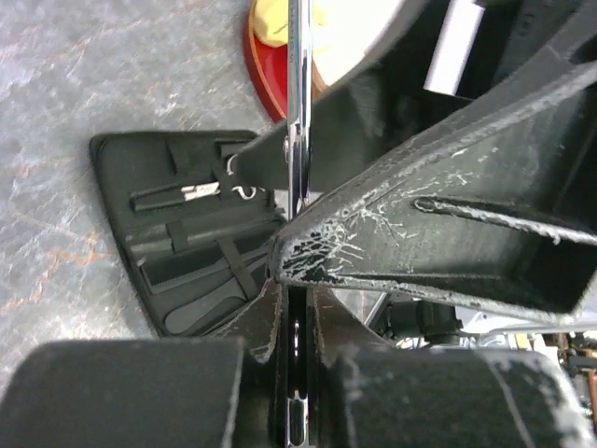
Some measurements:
Can you tell if the spot at pixel (315, 315) is closer to the camera than the spot at pixel (203, 257)?
A: No
B: Yes

B: Yes

distance from camera to the spot at pixel (194, 284)?
A: 0.594 metres
B: 0.214 metres
C: 0.357 metres
D: 0.129 metres

C: 0.357 metres

Tell me how far into the scene the spot at pixel (55, 56) sits, measured from the camera.
A: 2.579 metres
B: 0.322 metres
C: 0.644 metres
D: 1.289 metres

B: 0.322 metres

